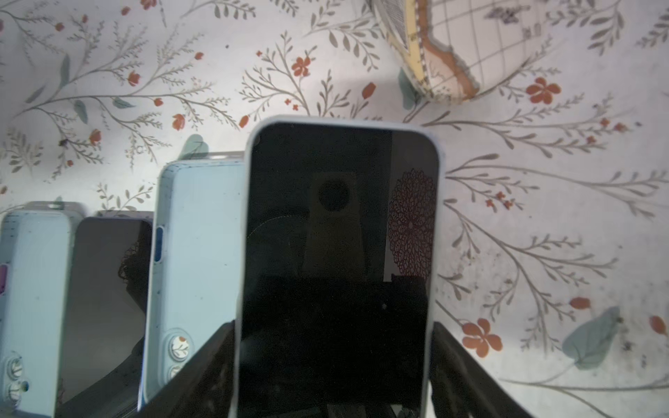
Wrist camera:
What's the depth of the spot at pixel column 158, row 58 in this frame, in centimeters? 18.0 centimeters.
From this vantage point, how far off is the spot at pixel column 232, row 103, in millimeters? 165 millimeters.
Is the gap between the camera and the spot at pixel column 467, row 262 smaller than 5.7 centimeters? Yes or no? No.
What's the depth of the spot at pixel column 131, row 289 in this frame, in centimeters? 16.6 centimeters.
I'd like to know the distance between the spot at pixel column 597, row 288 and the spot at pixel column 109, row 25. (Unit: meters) 0.370 meters.
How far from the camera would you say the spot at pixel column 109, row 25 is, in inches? 7.6 inches.
